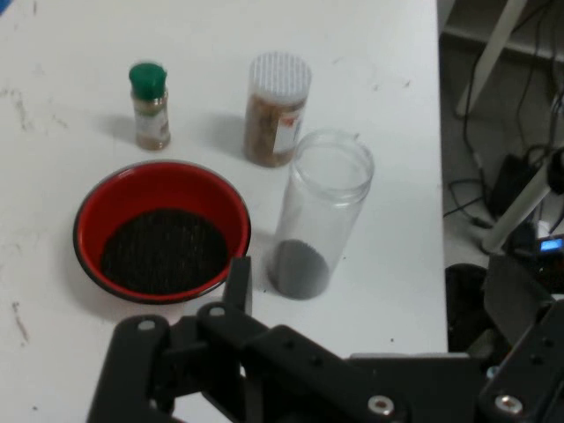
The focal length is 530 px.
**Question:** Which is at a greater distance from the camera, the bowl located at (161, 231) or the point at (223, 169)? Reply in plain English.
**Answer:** Probably the point at (223, 169).

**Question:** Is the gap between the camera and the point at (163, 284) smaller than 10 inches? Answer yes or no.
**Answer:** No

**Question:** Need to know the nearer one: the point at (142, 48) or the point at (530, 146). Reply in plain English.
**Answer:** That's the point at (142, 48).

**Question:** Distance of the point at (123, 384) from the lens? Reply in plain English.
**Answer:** That's 4.2 inches.

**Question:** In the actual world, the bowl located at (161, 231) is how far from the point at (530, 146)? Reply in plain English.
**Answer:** Just about 49.6 inches.

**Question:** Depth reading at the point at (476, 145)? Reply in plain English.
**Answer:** 57.0 inches or so.

